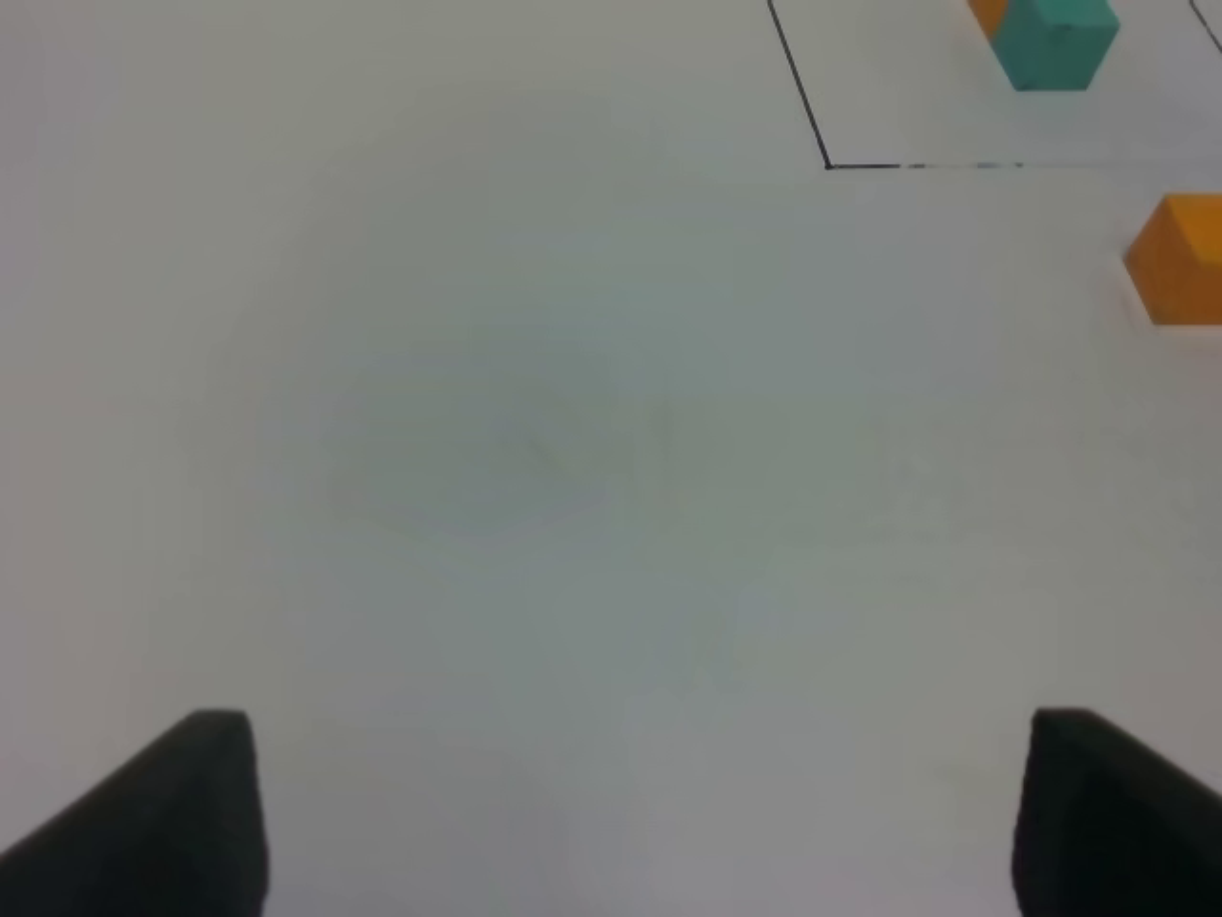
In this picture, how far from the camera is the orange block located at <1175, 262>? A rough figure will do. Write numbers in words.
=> Forty-eight centimetres.
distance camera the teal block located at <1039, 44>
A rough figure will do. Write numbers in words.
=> Fifty-five centimetres.
